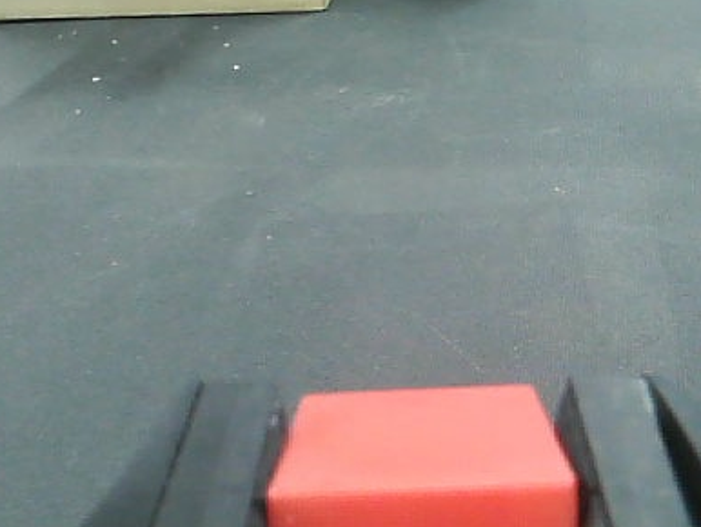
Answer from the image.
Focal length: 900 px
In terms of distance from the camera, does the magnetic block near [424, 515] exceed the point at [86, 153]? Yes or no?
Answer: no
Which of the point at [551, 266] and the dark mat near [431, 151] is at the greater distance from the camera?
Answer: dark mat near [431, 151]
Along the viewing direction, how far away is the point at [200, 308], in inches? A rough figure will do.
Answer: 23
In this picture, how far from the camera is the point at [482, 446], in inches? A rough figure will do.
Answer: 4
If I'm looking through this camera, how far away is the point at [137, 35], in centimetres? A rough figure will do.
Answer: 106
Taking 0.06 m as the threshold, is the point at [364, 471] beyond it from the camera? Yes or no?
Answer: yes
